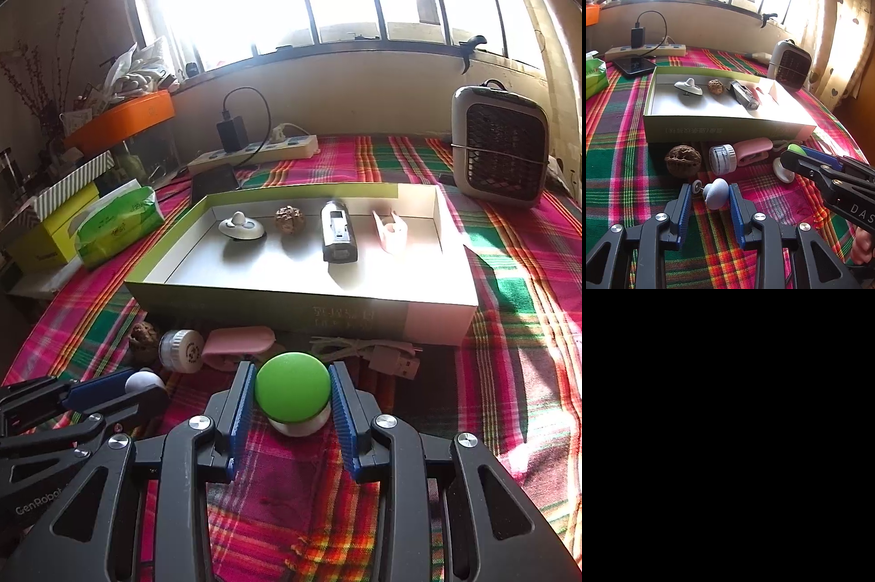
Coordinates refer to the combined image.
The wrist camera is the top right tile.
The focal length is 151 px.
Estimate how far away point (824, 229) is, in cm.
12.1
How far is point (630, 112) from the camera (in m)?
0.18
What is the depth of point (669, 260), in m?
0.09
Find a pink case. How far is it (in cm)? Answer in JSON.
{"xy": [755, 150], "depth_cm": 14.9}
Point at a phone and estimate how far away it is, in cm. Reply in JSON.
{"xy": [634, 65], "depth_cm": 27.3}
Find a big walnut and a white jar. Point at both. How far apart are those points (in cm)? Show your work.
Big walnut: at (683, 161), depth ~ 12.2 cm
White jar: at (722, 159), depth ~ 13.1 cm
Offset across the image ~ 3.3 cm
Depth offset = 13.1 - 12.2 = 0.9 cm
Total distance = sqrt(offset across the image**2 + depth offset**2) = sqrt(3.3**2 + 0.9**2) = 3.4 cm
